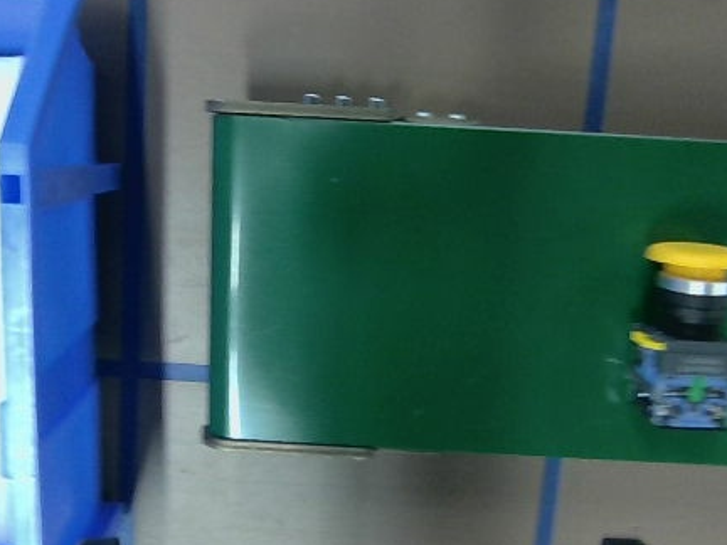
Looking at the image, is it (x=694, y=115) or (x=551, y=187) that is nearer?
(x=551, y=187)

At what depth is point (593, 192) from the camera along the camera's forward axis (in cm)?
35.7

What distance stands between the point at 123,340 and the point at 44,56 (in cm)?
17.5

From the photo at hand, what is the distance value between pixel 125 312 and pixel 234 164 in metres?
0.127

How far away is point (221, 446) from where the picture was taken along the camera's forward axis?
36.4 centimetres

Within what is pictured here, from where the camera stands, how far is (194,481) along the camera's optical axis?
17.24 inches

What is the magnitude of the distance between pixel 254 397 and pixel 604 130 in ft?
0.750

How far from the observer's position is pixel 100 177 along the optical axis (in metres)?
0.367

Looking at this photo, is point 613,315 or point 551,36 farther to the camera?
point 551,36

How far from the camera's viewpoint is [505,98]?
1.353 ft

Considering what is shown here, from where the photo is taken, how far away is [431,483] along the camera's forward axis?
17.61 inches

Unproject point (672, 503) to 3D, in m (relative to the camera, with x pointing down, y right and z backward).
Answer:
(0.132, 0.176, -0.459)

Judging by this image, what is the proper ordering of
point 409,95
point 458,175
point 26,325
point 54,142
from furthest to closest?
1. point 409,95
2. point 458,175
3. point 54,142
4. point 26,325

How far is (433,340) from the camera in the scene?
363 millimetres

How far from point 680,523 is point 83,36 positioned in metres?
0.426

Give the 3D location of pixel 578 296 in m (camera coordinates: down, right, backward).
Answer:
(0.011, 0.098, -0.366)

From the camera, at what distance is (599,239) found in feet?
1.187

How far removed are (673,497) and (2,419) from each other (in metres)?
0.364

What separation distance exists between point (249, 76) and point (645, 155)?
19.5 cm

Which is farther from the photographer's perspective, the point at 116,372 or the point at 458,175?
the point at 116,372

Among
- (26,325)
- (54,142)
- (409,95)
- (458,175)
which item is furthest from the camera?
(409,95)

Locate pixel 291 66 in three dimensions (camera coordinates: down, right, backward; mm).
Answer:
(-107, -37, -402)

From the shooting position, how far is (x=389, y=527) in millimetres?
450
